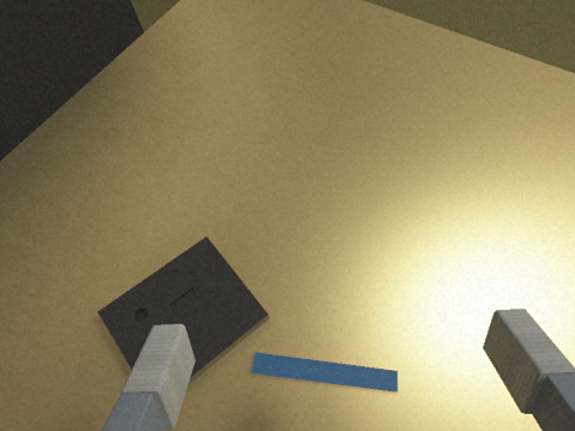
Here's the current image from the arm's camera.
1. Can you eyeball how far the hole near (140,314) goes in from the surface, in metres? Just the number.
0.006
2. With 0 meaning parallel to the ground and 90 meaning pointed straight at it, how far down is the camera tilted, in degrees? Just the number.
63
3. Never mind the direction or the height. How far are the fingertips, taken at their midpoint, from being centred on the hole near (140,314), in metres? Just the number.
0.133
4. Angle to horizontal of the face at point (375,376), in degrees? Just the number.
0
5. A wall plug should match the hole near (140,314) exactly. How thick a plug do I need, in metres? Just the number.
0.010
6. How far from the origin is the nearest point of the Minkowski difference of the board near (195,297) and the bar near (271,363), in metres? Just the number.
0.013
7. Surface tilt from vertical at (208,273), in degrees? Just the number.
90
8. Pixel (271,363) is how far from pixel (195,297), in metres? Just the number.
0.076
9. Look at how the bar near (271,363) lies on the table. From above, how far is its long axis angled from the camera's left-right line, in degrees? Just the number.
8
